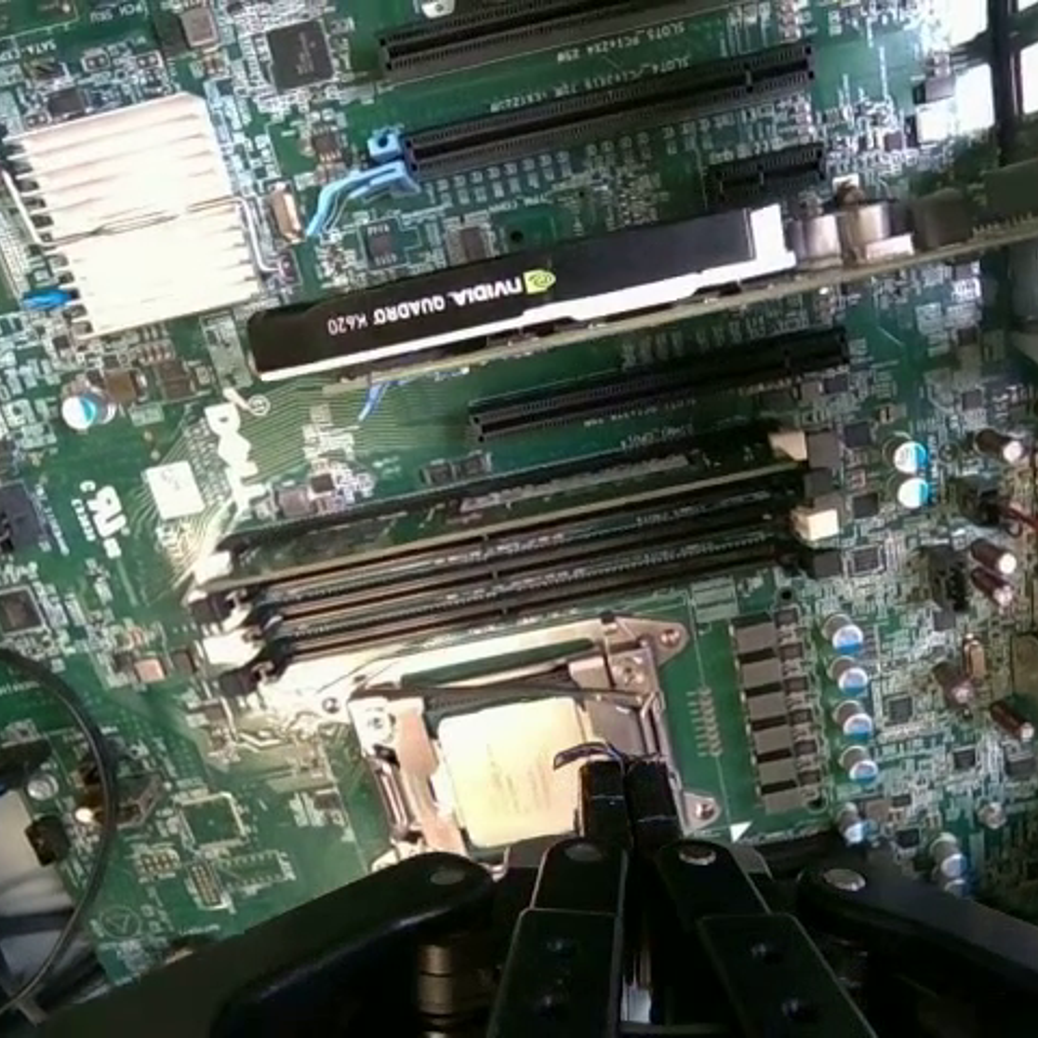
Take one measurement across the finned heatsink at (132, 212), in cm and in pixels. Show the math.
Real size: about 4.3 cm
Edge pixels: (106, 114), (161, 321)
Apparent size = sqrt((161 - 106)^2 + (321 - 114)^2) = 214 px
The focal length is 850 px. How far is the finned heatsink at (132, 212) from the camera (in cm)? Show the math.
Depth = focal length * real size / apparent size = 850 * 4.3 / 214 = 17.1 cm
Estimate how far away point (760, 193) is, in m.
0.185
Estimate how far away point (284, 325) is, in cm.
13.5
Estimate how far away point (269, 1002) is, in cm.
7.9
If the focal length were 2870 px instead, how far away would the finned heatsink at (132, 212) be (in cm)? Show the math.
Depth = focal length * real size / apparent size = 2870 * 4.3 / 214 = 57.7 cm
